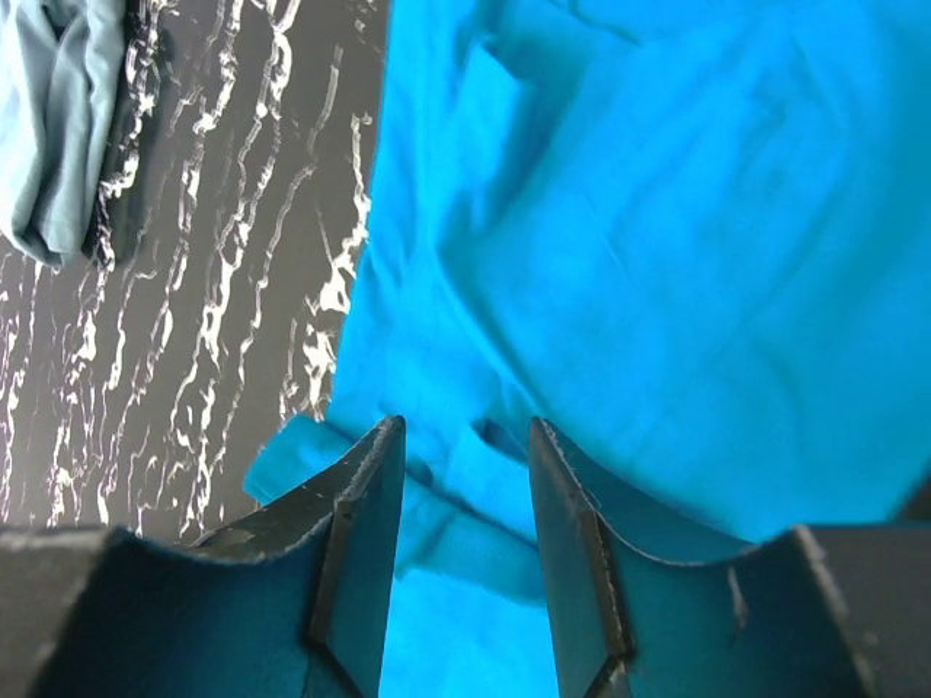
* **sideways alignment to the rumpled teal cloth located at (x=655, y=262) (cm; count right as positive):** +6.3
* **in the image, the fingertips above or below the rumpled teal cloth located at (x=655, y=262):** below
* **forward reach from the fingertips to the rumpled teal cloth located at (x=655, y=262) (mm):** 64
